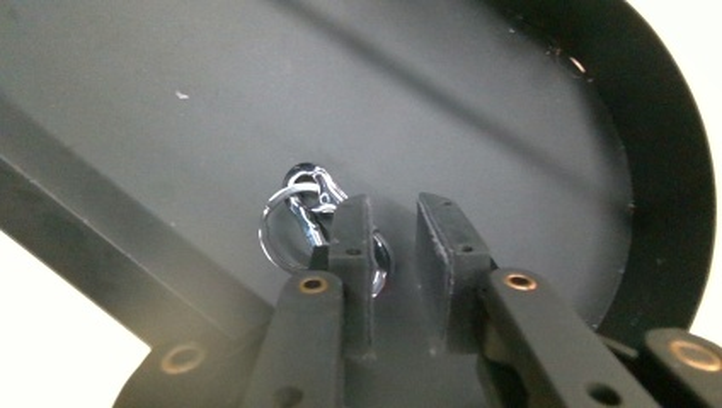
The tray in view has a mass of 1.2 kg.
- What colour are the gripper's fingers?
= The gripper's fingers are black.
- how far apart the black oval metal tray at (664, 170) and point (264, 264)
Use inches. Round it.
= 5
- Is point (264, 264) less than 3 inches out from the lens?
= No
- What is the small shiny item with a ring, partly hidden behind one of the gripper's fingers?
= a metal clasp with a key ring
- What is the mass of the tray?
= 1.2 kg
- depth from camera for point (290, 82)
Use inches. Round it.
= 5
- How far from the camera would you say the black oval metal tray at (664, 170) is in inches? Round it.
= 5
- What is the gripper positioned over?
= It is over a dark tray with raised sides and a curved end.
